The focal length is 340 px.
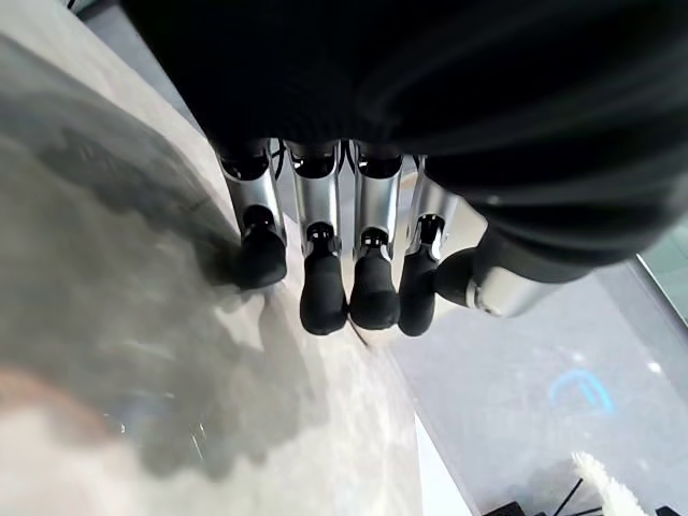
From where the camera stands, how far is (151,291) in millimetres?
71

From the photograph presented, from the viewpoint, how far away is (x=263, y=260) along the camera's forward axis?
0.365ft

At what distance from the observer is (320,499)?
0.09 metres

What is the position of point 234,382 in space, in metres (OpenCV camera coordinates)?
(-0.029, 0.026, 0.083)

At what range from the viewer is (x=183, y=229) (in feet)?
0.33

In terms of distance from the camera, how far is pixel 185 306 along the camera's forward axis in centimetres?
8.0

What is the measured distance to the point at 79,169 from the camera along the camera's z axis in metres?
0.07

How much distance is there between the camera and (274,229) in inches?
4.83

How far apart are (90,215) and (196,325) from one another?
3.1cm

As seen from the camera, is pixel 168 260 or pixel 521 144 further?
pixel 168 260

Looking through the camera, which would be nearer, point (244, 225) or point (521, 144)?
point (521, 144)

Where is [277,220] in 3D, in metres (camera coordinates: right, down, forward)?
(-0.028, -0.022, 0.127)

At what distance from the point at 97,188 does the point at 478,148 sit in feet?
0.26

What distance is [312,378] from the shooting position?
5.28 inches

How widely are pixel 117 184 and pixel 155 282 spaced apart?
0.03 meters

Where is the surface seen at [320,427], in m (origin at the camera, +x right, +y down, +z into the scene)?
(-0.011, 0.053, 0.118)

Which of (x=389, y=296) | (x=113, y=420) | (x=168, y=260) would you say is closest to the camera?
(x=113, y=420)

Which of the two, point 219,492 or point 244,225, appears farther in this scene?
point 244,225

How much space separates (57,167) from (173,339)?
40 millimetres

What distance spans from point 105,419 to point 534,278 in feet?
0.29

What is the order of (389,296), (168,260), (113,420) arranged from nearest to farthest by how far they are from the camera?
(113,420) → (168,260) → (389,296)

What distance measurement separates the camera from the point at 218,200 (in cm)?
14.9
